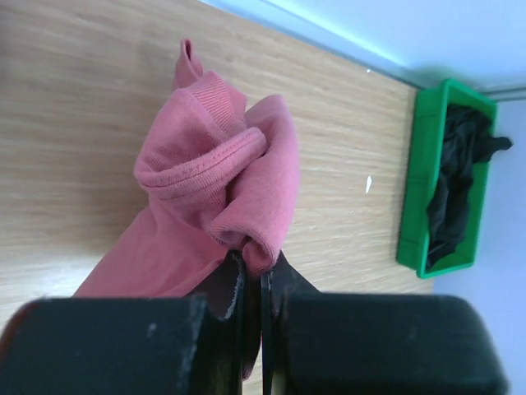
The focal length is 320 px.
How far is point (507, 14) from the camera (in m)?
0.400
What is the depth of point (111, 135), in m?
0.315
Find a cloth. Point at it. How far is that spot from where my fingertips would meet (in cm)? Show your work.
Where the fingertips would meet: pixel (256, 239), depth ≈ 14.9 cm
Cloth: pixel (470, 144), depth ≈ 68.7 cm
Ahead = object depth − fingertip depth = 68.7 − 14.9 = 53.8 cm
Right of the fingertips ≈ 44.8 cm
Down from the fingertips ≈ -13.6 cm
Straight-line distance = √(ahead² + right² + down²) = √(53.8² + 44.8² + (-13.6)²) = 71.3 cm
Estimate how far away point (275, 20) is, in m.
0.413
